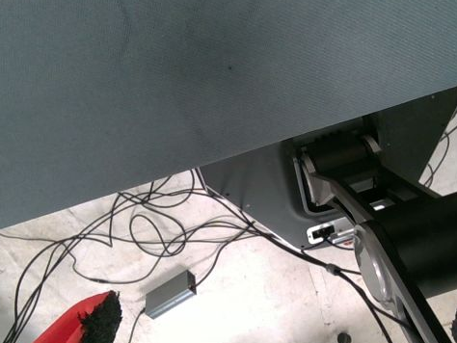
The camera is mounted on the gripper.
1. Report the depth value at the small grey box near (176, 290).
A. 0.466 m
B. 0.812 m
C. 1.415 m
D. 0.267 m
C
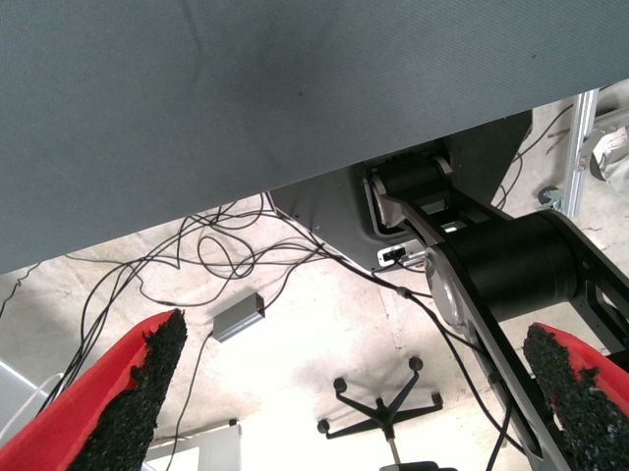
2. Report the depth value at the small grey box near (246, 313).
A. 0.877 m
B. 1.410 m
B
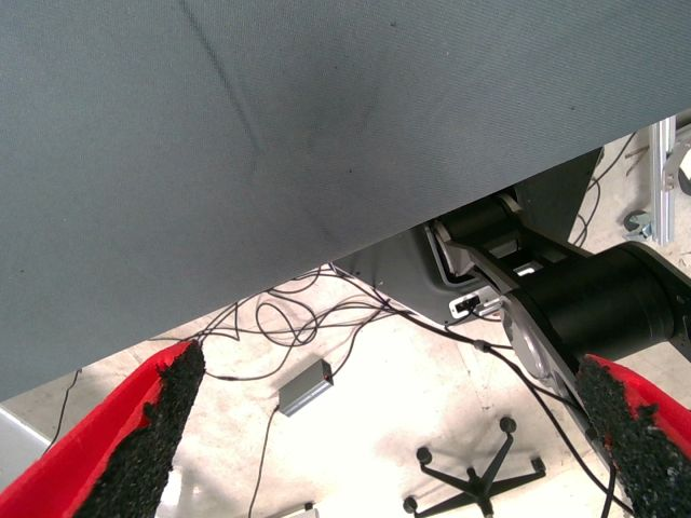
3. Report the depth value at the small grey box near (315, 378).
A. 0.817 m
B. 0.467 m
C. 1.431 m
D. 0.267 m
C
